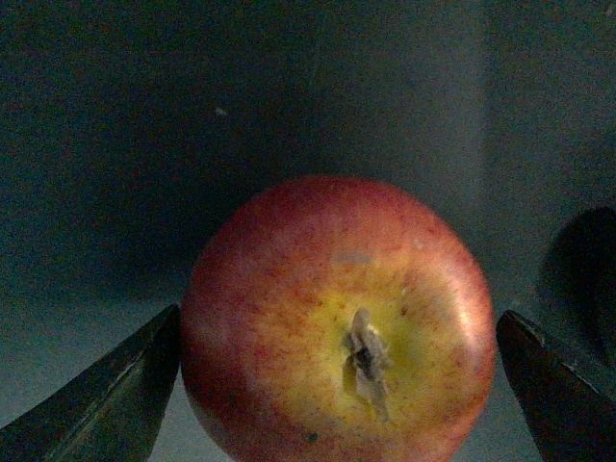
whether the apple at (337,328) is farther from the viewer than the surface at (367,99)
No.
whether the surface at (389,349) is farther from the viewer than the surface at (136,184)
No.
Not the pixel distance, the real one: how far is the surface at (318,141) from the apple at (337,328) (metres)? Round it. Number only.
0.08
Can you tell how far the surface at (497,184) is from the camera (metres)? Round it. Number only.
0.14
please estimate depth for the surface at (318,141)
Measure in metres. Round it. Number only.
0.14
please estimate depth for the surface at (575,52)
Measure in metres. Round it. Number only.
0.15
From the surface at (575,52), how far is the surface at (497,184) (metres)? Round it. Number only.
0.06
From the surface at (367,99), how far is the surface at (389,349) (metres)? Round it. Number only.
0.10
